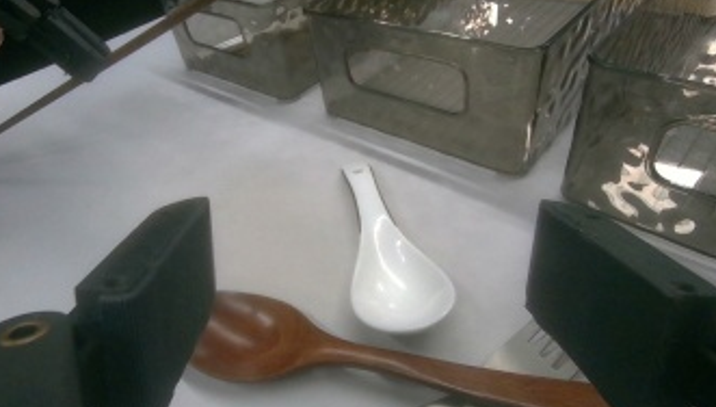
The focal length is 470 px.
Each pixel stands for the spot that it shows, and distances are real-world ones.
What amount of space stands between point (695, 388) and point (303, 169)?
0.796 feet

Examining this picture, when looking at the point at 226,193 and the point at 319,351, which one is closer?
the point at 319,351

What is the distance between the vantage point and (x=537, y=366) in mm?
177

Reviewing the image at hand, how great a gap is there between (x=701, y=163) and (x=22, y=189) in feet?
1.283

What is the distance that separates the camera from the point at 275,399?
0.610ft

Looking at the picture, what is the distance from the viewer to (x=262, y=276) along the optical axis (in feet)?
0.768

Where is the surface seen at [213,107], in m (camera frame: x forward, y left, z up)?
(0.370, 0.117, 0.078)

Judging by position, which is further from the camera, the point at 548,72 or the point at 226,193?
the point at 226,193

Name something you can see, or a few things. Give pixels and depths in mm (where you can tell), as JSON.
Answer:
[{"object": "chopstick", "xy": [143, 40]}, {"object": "white soup spoon", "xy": [394, 269], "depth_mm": 212}, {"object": "wooden spoon", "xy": [271, 343], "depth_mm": 189}]

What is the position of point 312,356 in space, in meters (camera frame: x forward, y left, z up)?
(0.183, 0.018, -0.059)

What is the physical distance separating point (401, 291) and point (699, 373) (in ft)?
0.441

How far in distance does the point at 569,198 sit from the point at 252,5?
0.769ft

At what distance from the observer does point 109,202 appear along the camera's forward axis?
0.294 m

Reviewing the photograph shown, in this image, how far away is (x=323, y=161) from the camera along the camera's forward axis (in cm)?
29.9

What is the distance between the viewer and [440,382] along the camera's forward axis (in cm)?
16.8

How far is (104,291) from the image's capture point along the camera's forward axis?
0.062 metres

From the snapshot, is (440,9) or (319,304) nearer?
(319,304)

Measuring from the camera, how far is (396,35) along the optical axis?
0.833 feet
